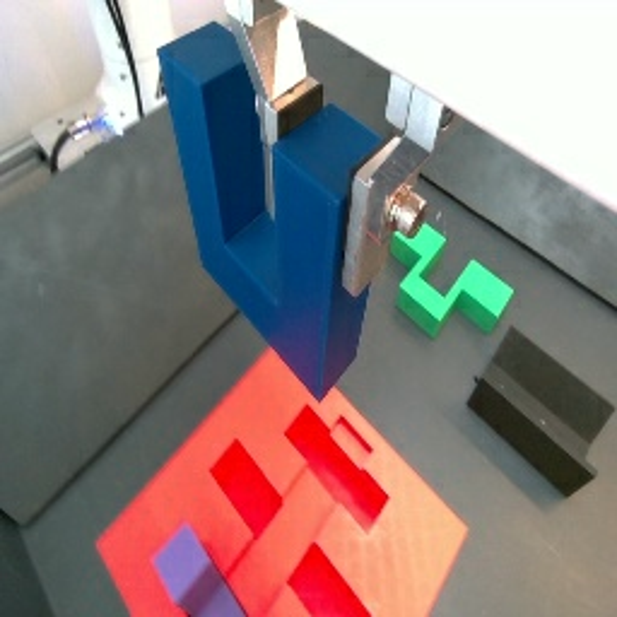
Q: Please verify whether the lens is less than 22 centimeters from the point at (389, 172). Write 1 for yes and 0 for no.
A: 1
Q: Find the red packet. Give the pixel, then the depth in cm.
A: I can't find the red packet in this picture.
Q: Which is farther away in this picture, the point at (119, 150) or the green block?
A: The green block.
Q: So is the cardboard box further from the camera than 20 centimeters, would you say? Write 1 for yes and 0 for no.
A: I can't find the cardboard box in this picture.
